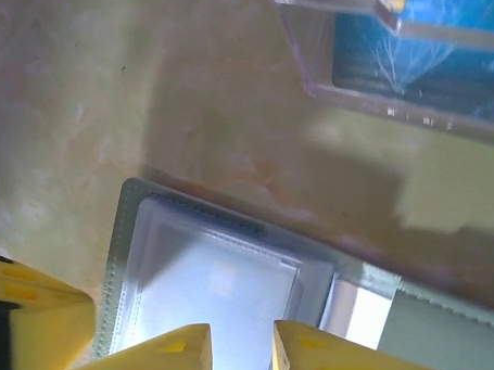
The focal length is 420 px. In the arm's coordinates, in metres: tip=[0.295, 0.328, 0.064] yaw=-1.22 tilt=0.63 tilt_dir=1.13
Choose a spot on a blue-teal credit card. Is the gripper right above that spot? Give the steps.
Blue-teal credit card: at (448, 13)
Spot straight below the gripper: (298, 299)
Error right in the image ~ 0.042 m
Error up in the image ~ 0.071 m
Image right, in the arm's axes = (cos(yaw), sin(yaw)) = (cos(-1.22), sin(-1.22)) = (0.344, -0.939)
Image up, in the arm's axes = (-sin(yaw), cos(yaw)) = (0.939, 0.344)
Move = error right * image right + error up * image up = 0.042 * (0.344, -0.939) + 0.071 * (0.939, 0.344) = (0.081, -0.015) m
New position = tip + move = (0.295, 0.328) + (0.081, -0.015) = (0.376, 0.313) m
Distance to move = sqrt(0.081**2 + (-0.015)**2) = 0.082 m
Lined up (within 0.02 m)? 0.082 >= 0.02, so no
